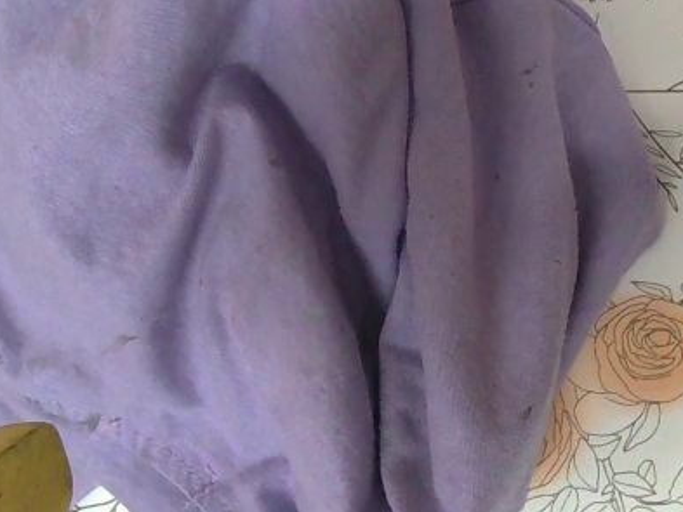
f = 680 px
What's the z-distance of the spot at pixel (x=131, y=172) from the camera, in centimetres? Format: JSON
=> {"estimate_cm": 16.7}
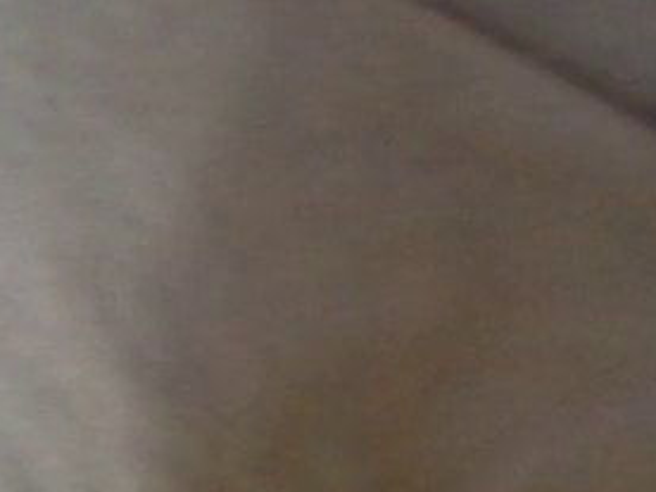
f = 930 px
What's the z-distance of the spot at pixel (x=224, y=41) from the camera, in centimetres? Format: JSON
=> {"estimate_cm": 7.8}
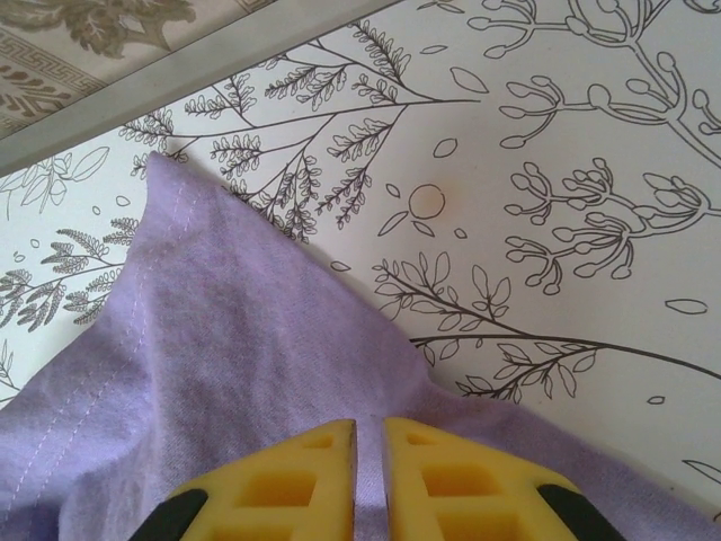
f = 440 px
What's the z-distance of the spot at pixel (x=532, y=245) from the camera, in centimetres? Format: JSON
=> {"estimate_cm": 9.9}
